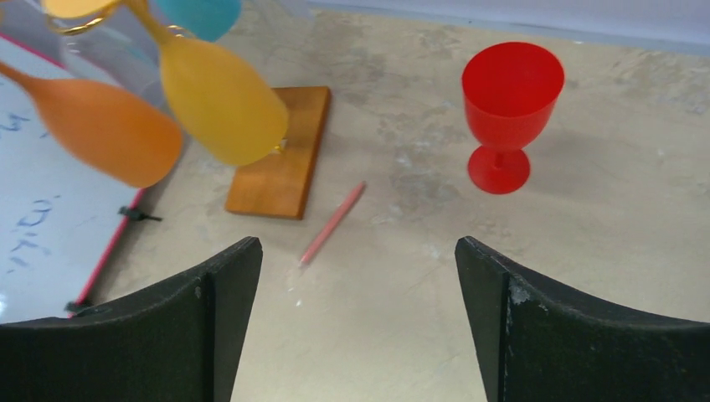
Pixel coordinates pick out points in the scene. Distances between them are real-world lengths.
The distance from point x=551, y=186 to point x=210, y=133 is 0.380 m.
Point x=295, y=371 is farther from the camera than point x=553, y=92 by 0.127 m.
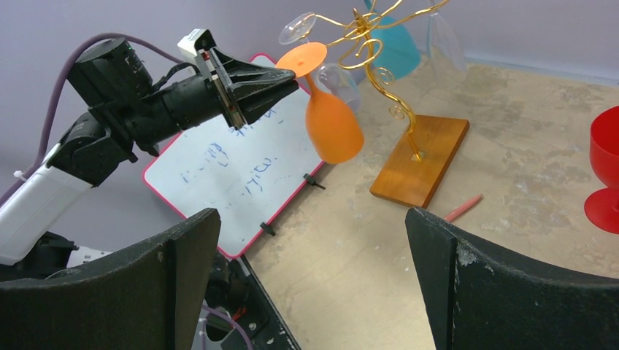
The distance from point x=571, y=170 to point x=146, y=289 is 0.611 m.
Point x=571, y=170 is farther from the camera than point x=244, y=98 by 0.122 m.
